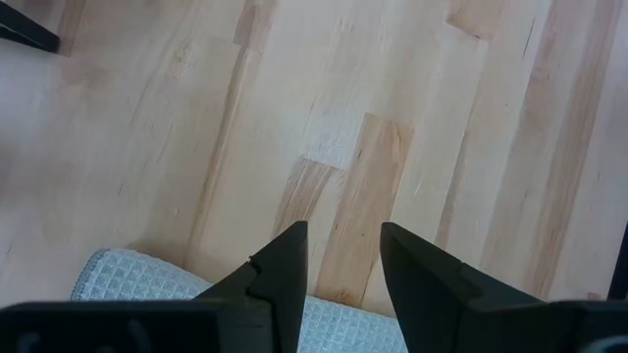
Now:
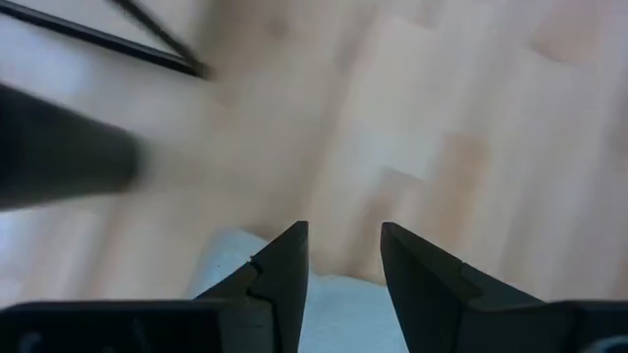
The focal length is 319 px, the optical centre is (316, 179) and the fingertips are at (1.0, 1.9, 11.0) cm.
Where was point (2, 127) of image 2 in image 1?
out of view
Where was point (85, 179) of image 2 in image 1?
out of view
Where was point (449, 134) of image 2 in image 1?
[370, 119]
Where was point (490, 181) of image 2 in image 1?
[414, 170]
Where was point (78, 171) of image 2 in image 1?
out of view
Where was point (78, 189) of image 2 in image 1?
out of view
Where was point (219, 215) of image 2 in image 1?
[89, 231]
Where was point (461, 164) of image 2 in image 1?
[384, 152]
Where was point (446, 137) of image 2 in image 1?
[367, 122]
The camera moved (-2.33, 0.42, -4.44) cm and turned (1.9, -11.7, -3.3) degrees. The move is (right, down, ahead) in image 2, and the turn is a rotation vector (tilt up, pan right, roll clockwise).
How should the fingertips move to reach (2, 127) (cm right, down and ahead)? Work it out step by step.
In image 1: out of view, so can't triangulate
Estimated depth ~ 14.8 cm
Right of the camera ~ -14.8 cm
Down from the camera ~ -2.5 cm
From the fingertips = (right, down, depth) - fingertips = (-14.8, -2.5, 14.8) - (1.0, 1.9, 11.0) = (-15.8, -4.4, 3.8) cm
Is that point where the fingertips would close? no
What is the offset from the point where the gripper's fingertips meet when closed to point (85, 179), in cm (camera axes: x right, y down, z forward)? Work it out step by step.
In image 1: out of view, so can't triangulate
Estimated depth ~ 21.5 cm
Right of the camera ~ -15.8 cm
Down from the camera ~ 0.0 cm
From the fingertips = (right, down, depth) - fingertips = (-15.8, 0.0, 21.5) - (1.0, 1.9, 11.0) = (-16.8, -1.9, 10.5) cm
Is that point where the fingertips would close? no
